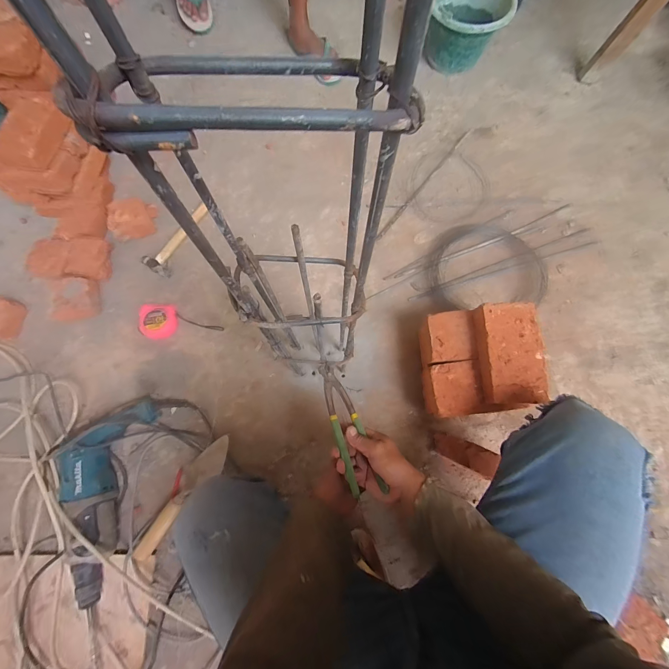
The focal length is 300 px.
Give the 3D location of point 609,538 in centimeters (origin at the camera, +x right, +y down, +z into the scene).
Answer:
(33.4, 24.9, 36.9)

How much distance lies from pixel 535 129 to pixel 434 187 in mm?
373

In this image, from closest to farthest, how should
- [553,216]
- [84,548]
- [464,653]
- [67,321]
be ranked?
[464,653] < [84,548] < [67,321] < [553,216]

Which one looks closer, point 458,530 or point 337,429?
point 458,530

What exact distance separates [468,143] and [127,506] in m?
1.318

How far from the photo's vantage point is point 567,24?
1.031 meters

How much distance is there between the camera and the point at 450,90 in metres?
0.997

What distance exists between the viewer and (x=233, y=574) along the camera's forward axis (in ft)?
1.323

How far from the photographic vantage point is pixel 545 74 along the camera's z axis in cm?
98.0

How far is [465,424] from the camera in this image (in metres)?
0.735

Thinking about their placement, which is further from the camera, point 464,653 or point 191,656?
point 191,656

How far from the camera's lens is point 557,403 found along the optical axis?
0.477 meters

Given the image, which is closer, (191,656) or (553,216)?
(191,656)

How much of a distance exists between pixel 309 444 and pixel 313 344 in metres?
0.242

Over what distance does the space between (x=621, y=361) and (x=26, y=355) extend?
4.909 feet

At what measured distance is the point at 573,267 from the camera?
0.809 m

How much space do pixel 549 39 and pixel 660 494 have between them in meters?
1.387

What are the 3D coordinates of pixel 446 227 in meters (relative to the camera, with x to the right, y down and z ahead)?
(0.307, -0.295, 0.833)

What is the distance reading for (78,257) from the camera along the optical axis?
782 millimetres

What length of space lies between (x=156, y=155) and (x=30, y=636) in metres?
1.160

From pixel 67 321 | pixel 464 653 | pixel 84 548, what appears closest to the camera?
pixel 464 653

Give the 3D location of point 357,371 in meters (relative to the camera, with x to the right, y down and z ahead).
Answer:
(0.058, 0.093, 0.770)

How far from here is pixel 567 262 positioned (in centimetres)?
80.9
